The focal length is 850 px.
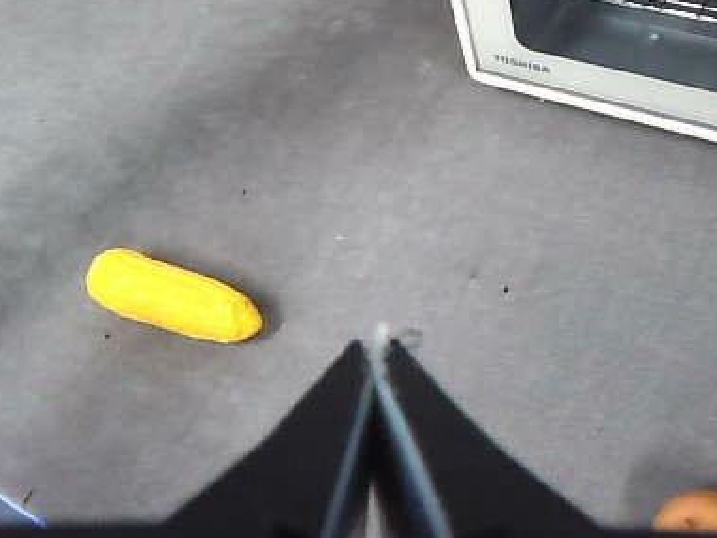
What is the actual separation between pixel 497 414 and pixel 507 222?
13.2cm

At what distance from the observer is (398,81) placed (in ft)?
2.13

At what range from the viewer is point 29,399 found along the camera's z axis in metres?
0.60

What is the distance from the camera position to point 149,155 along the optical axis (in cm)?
67.7

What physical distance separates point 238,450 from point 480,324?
17.0 cm

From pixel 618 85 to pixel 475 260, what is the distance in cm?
14.5

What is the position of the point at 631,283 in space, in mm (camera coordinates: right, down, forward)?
(169, 9, 523)

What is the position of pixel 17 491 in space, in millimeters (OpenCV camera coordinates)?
(-218, 142, 566)

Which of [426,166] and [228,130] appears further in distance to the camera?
[228,130]

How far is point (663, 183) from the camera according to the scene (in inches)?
21.68

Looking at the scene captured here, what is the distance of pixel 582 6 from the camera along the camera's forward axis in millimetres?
487

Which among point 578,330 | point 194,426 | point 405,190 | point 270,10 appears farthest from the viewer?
point 270,10

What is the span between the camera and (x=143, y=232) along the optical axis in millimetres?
640

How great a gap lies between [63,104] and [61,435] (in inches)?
11.79

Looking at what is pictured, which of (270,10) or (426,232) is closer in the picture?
(426,232)

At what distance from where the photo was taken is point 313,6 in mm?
711

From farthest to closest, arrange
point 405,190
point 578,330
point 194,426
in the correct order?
1. point 405,190
2. point 194,426
3. point 578,330

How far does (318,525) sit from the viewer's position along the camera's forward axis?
0.08 meters

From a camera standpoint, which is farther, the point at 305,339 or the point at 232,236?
the point at 232,236

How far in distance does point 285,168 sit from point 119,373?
7.36 inches

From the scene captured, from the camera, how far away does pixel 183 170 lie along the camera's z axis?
660 millimetres

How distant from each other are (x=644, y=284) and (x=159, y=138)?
39.0 cm

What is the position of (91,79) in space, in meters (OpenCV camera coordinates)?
(-0.233, -0.165, 0.735)
